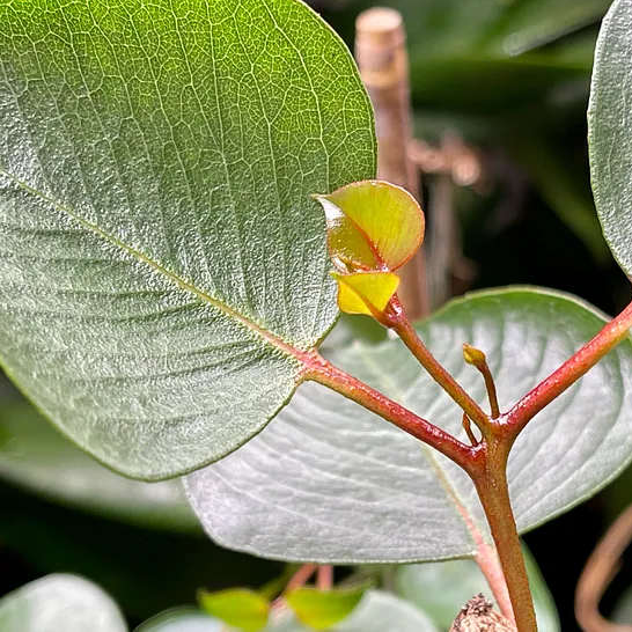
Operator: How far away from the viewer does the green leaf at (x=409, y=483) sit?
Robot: 9.5 in
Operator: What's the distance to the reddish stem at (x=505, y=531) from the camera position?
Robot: 7.2 in
